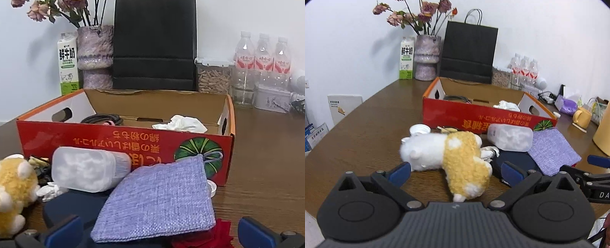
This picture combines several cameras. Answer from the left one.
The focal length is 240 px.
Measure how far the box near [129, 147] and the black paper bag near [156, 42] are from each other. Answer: 481 mm
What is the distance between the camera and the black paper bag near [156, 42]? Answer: 693 mm
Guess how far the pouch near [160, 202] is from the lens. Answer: 183 mm
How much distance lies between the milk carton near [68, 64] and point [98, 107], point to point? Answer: 354 mm
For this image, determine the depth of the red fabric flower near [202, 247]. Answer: 168 mm
